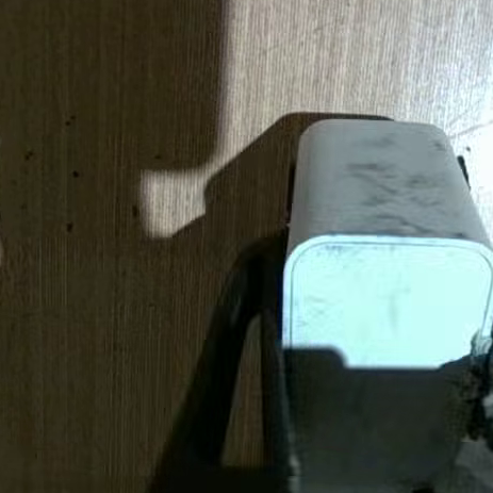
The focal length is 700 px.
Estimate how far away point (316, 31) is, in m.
0.147
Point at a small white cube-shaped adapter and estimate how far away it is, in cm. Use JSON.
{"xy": [391, 262], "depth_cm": 10.3}
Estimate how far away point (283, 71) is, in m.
0.149
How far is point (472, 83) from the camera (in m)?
0.149
